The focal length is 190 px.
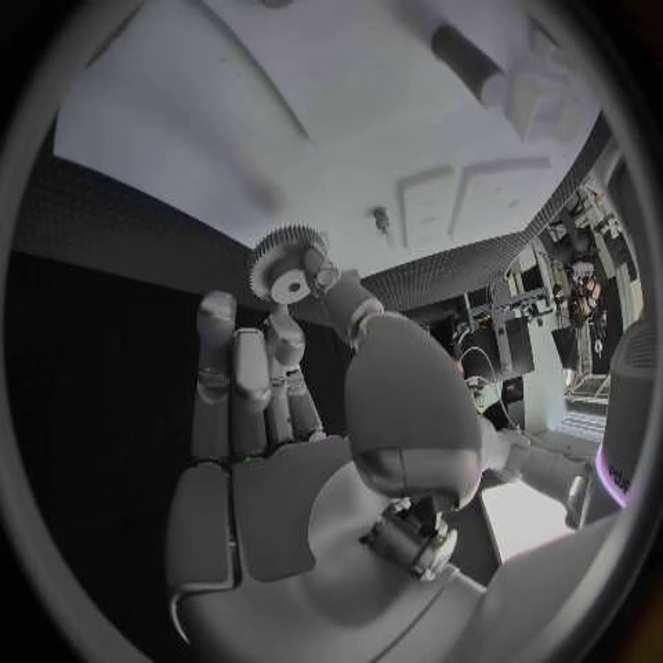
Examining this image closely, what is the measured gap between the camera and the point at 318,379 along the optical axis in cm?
130.4

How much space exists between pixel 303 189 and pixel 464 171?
0.143m

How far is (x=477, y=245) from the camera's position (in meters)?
0.248

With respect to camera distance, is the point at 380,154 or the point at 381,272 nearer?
the point at 380,154

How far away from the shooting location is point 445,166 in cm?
11.2

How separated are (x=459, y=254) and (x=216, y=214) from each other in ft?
1.235

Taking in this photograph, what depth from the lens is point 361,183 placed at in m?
0.133

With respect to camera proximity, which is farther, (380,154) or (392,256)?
(392,256)

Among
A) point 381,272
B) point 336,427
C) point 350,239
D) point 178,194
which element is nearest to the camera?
point 178,194

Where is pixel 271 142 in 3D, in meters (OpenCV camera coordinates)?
(-0.034, -0.094, 0.091)

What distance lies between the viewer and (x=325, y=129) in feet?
0.275

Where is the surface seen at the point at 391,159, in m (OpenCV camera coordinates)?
(0.048, -0.100, 0.110)

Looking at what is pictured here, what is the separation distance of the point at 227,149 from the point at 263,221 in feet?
0.236

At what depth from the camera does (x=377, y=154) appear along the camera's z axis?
0.105 meters

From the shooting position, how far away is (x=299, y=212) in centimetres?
15.6

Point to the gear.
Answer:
(287, 267)

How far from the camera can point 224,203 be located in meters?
0.125

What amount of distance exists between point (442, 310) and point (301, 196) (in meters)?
1.460
